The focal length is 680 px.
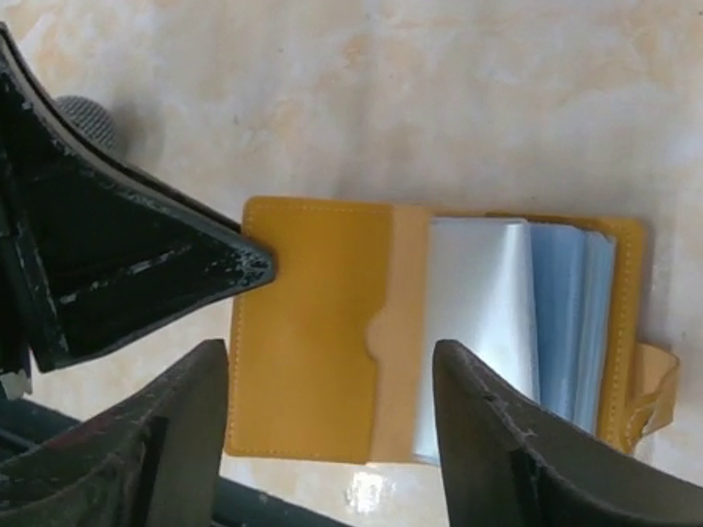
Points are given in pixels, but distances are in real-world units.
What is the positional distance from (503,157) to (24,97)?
0.548ft

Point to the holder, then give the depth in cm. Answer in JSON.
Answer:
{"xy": [310, 332], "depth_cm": 25.6}

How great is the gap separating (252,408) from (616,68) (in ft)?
0.593

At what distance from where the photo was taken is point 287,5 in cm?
31.6

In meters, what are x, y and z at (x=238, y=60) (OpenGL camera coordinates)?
(-0.055, 0.100, -0.332)

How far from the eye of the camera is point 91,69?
392 mm

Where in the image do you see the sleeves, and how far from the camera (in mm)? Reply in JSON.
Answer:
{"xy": [522, 318], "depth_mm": 234}

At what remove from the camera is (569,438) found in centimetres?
9.1

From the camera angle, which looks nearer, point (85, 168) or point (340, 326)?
point (85, 168)

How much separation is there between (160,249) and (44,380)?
0.247 meters

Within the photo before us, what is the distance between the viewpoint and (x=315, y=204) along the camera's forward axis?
0.825 feet

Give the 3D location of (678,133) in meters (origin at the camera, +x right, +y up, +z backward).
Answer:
(0.111, 0.044, -0.228)

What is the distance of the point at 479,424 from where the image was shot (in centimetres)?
9.8

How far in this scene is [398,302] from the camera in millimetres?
257

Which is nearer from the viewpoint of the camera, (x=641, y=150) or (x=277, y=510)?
(x=641, y=150)

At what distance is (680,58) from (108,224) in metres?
0.196

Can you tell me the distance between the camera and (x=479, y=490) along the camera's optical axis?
0.321 ft

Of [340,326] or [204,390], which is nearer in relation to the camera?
[204,390]

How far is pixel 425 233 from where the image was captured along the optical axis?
25.5 centimetres
